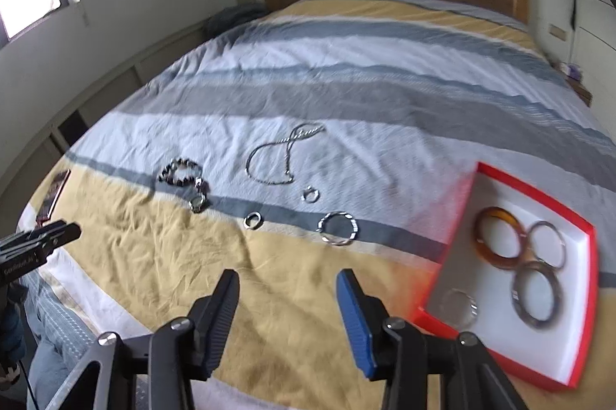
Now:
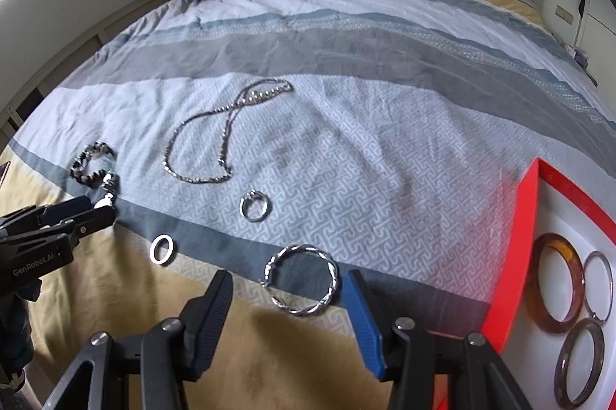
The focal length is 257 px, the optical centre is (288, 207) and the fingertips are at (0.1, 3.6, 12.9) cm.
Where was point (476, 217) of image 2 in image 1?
[437, 199]
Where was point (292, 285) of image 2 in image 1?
[333, 230]
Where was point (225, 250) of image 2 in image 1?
[294, 218]
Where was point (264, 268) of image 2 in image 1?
[318, 224]
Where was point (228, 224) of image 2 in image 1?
[294, 205]
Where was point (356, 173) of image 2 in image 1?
[365, 177]
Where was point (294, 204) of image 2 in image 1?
[332, 193]
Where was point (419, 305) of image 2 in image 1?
[401, 240]
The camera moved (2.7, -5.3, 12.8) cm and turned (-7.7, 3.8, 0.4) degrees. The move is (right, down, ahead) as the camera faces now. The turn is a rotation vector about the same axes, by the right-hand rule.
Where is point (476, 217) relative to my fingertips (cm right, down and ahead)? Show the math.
Match in image 1: (437, 199)
Lens distortion: too large to triangulate
Depth ≈ 13.9 cm
Right of the camera ≈ 12.7 cm
Down from the camera ≈ 0.6 cm
Offset = (right, down, depth) − fingertips = (12.7, 0.6, 13.9) − (0.1, 3.6, 12.9) = (12.6, -3.0, 1.0) cm
Between the fingers? no
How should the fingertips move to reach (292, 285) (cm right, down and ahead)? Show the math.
Match in image 1: (333, 230)
Lens distortion: small
With the camera's turn undone = (333, 230) rotated by (7.7, -3.8, -0.4) degrees = (316, 195)
Shift in y = 195 − 285 = -90 px
Pixels from centre = 195 − 207 = -12 px
Depth = (focal length × move down − pixels from centre × move ahead) ÷ shift = (257 × (-5.3) − (-12) × 12.8) ÷ (-90) = (-1362.1 − (-153.6)) ÷ (-90) = -1208.5 ÷ (-90) = 13.4 cm
Right of the camera = (x − centre x) × depth ÷ focal length = (292 − 288) × 13.4 ÷ 257 = 0.2 cm
Down from the camera = (y − centre y) × depth ÷ focal length = (285 − 207) × 13.4 ÷ 257 = 4.1 cm
Offset = (right, down, depth) − fingertips = (0.2, 4.1, 13.4) − (0.1, 3.6, 12.9) = (0.1, 0.5, 0.5) cm
Between the fingers? yes
